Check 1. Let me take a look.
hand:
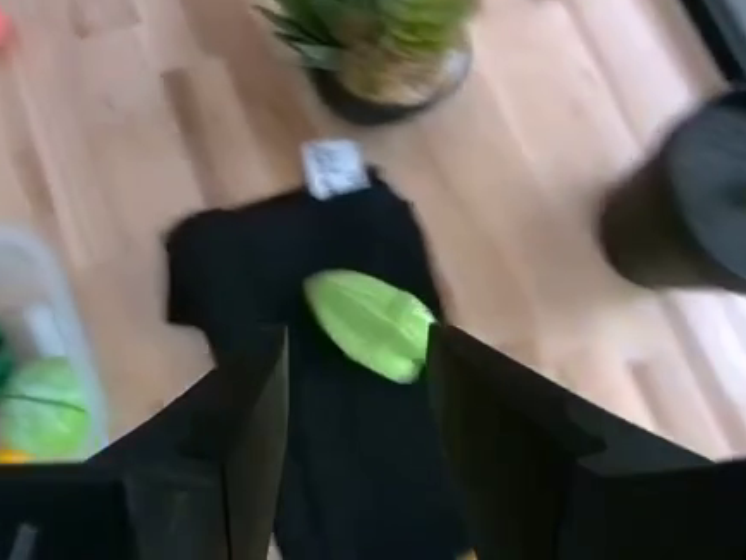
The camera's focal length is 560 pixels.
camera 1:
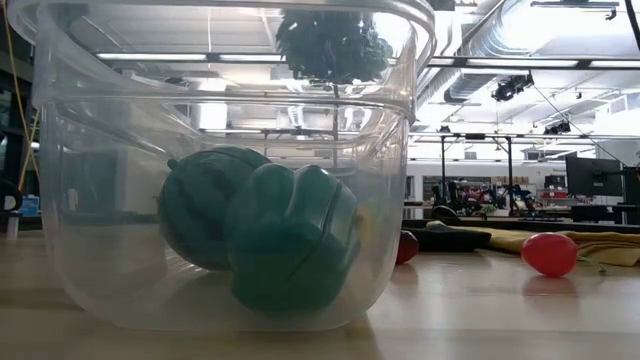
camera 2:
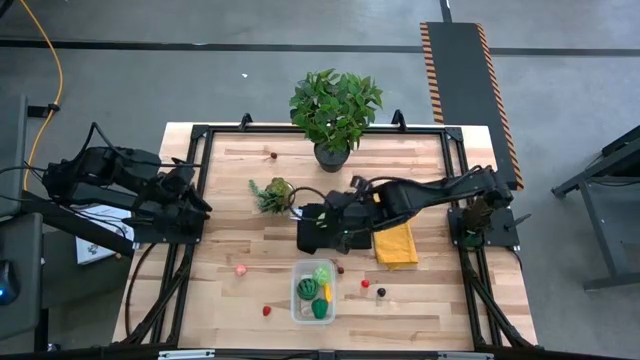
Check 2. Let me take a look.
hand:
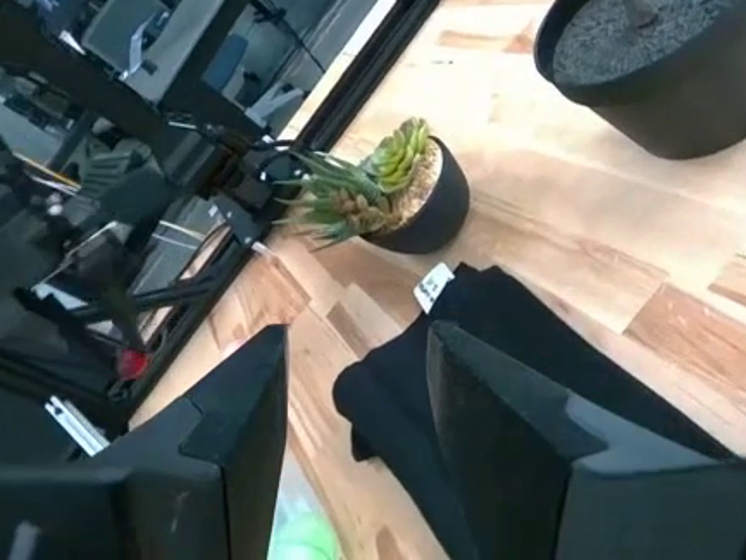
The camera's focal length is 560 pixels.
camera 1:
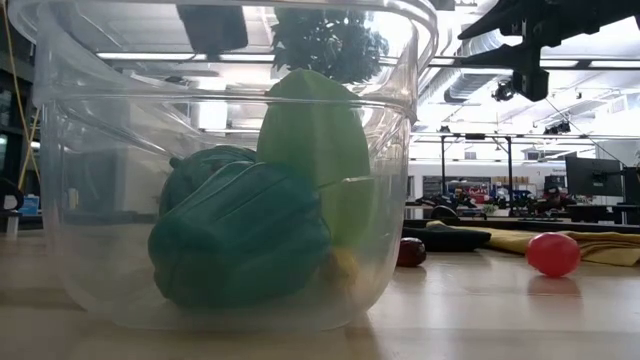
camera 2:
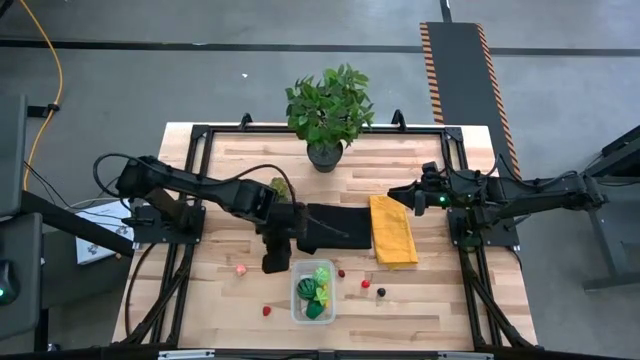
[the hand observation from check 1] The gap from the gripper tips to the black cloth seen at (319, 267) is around 228 mm.
